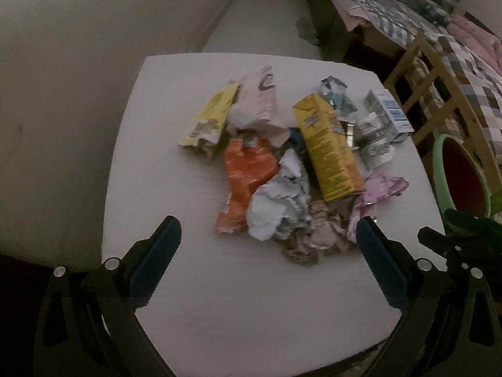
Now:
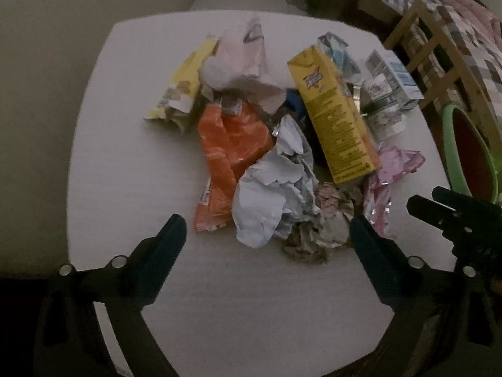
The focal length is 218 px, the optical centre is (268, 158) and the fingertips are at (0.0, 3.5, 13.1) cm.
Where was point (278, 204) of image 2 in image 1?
[280, 211]
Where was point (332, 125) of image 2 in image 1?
[324, 156]
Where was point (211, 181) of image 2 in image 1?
[232, 195]
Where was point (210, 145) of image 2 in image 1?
[232, 169]
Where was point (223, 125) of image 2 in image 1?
[243, 154]
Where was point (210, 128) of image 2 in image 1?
[233, 156]
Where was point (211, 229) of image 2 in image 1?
[228, 232]
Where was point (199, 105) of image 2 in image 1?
[223, 137]
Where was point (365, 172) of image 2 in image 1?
[347, 192]
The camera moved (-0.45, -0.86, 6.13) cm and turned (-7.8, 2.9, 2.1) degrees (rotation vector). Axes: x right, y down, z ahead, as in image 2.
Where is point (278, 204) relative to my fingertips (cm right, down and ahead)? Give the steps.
Same point in image 1: (280, 211)
Lens distortion: small
Without the rotation = (280, 211) rotated by (7.8, -2.9, -2.1) degrees = (270, 180)
Parallax in y = 180 - 204 = -24 px
Pixels from centre = 180 - 158 = 22 px
Depth = (focal length · move down - pixels from centre · move ahead) / parallax = (218 · (-0.86) - 22 · 6.13) / (-24) = (-187.48 - 134.86) / (-24) = -322.34 / (-24) = 13.4 cm
Right of the camera = (x - centre x) · depth / focal length = (278 - 268) · 13.4 / 218 = 0.6 cm
Down from the camera = (y - centre y) · depth / focal length = (204 - 158) · 13.4 / 218 = 2.8 cm
From the fingertips = (right, down, depth) - fingertips = (0.6, 2.8, 13.4) - (0.0, 3.5, 13.1) = (0.6, -0.7, 0.3) cm
Is that point where the fingertips would close? yes
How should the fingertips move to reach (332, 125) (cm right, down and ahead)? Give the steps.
Same point in image 1: (324, 156)
Lens distortion: small
Without the rotation = (324, 156) rotated by (7.8, -2.9, -2.1) degrees = (312, 124)
Parallax in x = 312 - 332 = -20 px
Pixels from centre = 312 - 268 = 44 px
Depth = (focal length · move right - pixels from centre · move ahead) / parallax = (218 · (-0.45) - 44 · 6.13) / (-20) = (-98.1 - 269.72) / (-20) = -367.82 / (-20) = 18.4 cm
Right of the camera ≈ 5.6 cm
Down from the camera ≈ -2.9 cm
From the fingertips = (right, down, depth) - fingertips = (5.6, -2.9, 18.4) - (0.0, 3.5, 13.1) = (5.6, -6.4, 5.3) cm
Is that point where the fingertips would close? no
